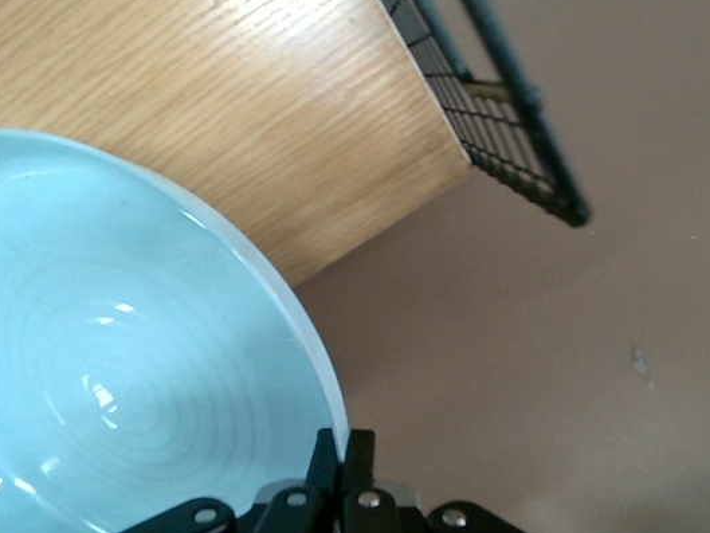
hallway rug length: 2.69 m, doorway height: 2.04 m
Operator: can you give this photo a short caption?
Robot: robot gripper at the edge of a shiny round dish
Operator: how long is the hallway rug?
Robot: 2.69 m
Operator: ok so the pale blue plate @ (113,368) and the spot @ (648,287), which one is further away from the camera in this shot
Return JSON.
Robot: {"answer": "spot @ (648,287)"}
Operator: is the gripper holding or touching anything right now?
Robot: it looks to be gripping the rim of the round dish.
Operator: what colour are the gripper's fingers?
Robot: black
